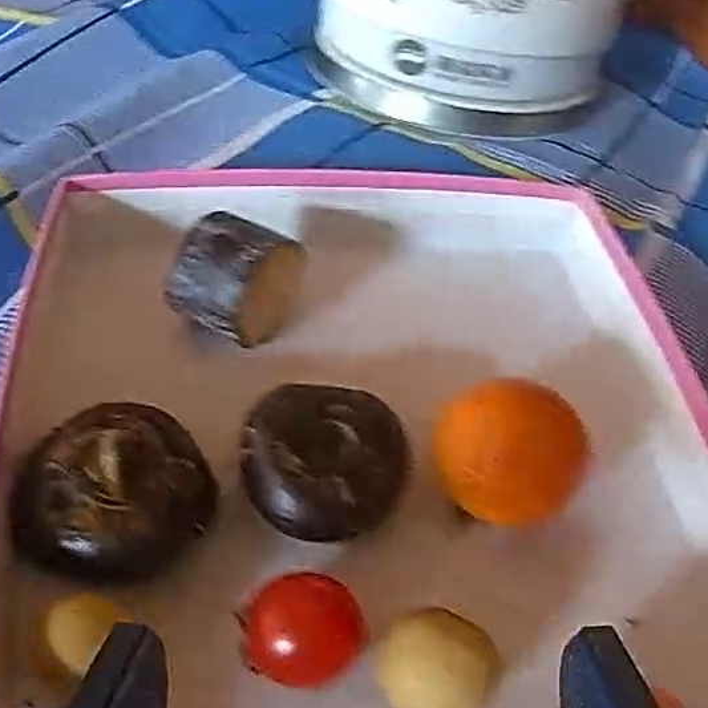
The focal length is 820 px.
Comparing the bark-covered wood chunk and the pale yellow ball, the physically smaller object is the pale yellow ball.
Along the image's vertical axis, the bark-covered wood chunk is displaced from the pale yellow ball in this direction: up.
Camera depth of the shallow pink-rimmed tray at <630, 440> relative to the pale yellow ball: farther.
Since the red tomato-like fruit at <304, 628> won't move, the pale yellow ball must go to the left in the image to meet it.
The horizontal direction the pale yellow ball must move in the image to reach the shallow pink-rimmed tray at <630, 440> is right.
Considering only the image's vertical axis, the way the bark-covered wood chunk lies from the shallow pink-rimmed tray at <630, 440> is up.
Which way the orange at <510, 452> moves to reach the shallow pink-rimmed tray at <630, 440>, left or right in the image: right.
